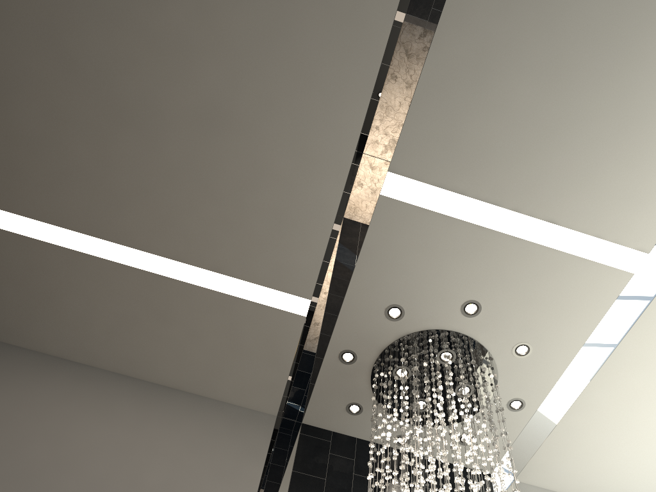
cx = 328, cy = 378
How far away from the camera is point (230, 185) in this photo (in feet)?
15.4

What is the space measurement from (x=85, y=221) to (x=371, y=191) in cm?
262

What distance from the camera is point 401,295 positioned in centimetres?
519

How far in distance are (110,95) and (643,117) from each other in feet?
13.3

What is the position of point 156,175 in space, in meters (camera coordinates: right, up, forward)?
(-1.46, 1.73, 4.71)

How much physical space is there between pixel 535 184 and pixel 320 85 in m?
1.86

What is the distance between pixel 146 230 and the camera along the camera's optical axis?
16.5 ft

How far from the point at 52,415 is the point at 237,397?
1.88m

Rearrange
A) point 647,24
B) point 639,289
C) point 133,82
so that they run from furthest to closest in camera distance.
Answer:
point 639,289 > point 133,82 > point 647,24

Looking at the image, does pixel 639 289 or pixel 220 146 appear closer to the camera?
pixel 220 146

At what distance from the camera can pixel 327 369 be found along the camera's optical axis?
5.83 meters

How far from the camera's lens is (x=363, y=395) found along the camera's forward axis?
6.01 metres

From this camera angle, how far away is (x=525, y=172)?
4378 mm

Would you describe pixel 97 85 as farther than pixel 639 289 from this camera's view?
No

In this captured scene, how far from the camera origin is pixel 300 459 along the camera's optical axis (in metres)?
5.95

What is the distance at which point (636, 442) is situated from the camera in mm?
6024

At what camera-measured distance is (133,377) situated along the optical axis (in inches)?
244

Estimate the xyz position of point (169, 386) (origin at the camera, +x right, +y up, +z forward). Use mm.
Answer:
(-1786, -89, 6221)

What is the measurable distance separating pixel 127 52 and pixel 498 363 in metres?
4.20

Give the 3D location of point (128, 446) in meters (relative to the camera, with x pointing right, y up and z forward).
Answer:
(-1.98, -0.67, 5.47)

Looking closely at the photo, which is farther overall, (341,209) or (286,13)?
(341,209)

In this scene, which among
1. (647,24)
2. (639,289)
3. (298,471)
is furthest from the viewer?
(298,471)

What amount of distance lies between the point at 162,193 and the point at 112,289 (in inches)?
47.9
